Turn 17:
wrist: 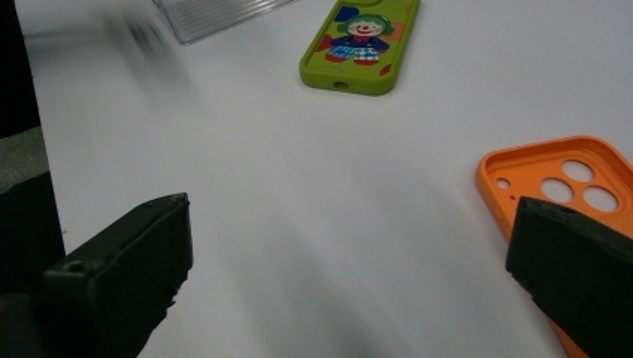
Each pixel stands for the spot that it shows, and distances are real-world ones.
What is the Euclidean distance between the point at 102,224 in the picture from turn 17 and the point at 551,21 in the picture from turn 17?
37.4 cm.
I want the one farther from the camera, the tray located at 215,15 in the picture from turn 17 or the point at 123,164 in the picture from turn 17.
The tray located at 215,15 in the picture from turn 17.
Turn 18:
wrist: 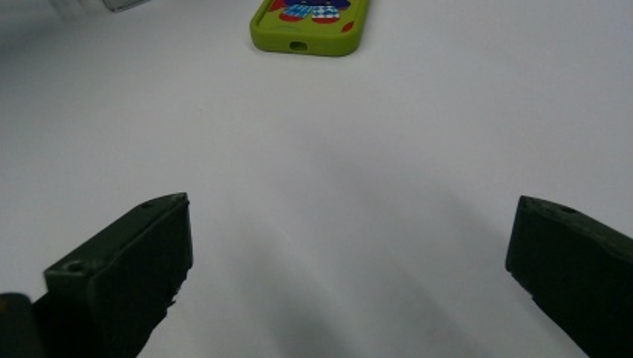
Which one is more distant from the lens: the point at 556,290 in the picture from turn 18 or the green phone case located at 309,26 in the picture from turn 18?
The green phone case located at 309,26 in the picture from turn 18.
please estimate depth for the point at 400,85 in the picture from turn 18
19.1 cm.
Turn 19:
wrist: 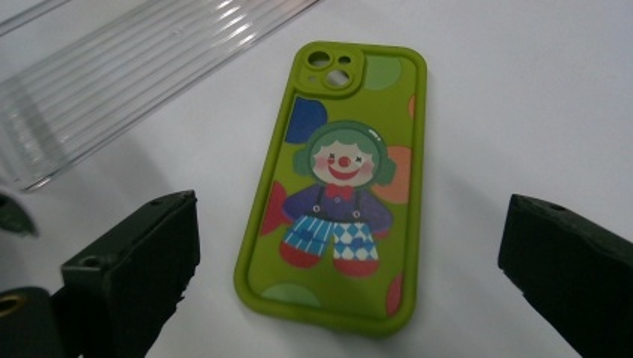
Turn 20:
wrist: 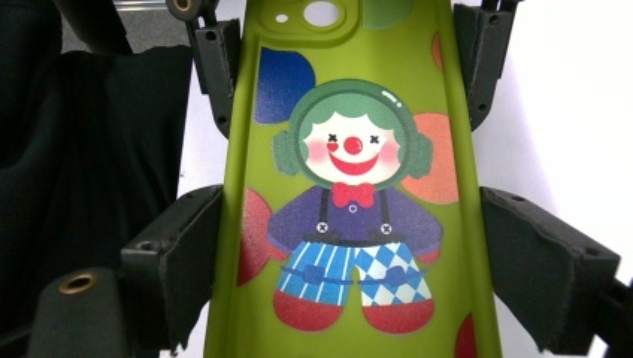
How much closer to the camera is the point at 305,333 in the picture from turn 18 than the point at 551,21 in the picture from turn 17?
15.0 cm.
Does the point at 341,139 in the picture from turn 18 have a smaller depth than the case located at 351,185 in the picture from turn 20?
No.
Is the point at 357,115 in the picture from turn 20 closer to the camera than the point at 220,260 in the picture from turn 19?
Yes.
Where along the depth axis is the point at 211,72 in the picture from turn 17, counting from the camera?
28.0 cm.
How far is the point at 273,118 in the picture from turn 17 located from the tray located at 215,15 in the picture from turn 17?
18.0 cm.
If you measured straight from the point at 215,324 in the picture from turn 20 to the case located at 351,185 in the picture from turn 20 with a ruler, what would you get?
4.7 cm.
